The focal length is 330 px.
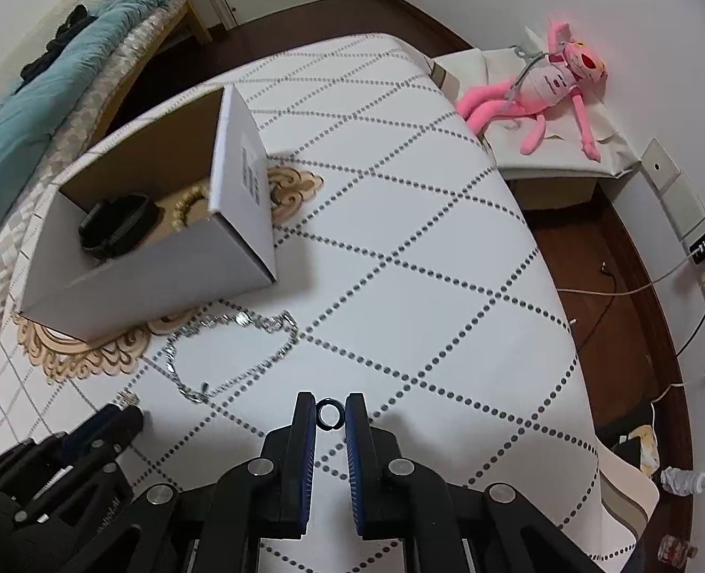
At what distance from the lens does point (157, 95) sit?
4.218 feet

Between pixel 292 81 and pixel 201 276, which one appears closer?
pixel 201 276

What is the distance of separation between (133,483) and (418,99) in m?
0.352

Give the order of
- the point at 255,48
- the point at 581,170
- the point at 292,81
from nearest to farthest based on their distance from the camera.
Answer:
the point at 292,81, the point at 581,170, the point at 255,48

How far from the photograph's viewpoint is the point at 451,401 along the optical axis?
0.147 meters

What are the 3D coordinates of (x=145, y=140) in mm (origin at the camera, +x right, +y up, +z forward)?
(-147, 111, 189)

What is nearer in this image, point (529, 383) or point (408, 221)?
point (529, 383)

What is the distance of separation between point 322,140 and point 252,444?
21.2cm

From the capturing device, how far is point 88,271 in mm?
213

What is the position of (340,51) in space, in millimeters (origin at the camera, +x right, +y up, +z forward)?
(-8, 262, 297)

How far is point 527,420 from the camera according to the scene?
0.444 feet

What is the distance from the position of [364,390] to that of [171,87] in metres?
1.826

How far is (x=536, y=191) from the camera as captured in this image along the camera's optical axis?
1.804 feet

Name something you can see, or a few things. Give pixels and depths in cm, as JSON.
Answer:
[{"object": "pink plush toy", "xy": [545, 89], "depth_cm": 49.6}, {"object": "white cloth", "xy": [438, 276], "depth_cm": 17.5}]

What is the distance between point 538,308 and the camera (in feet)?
0.514

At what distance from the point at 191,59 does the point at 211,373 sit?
2.075 meters

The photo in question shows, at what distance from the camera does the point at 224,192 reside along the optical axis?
5.22 inches

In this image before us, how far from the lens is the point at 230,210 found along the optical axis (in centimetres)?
13.4
